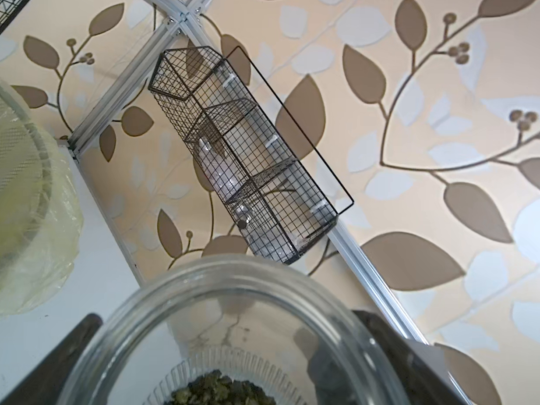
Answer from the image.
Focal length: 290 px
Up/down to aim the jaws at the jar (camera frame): up
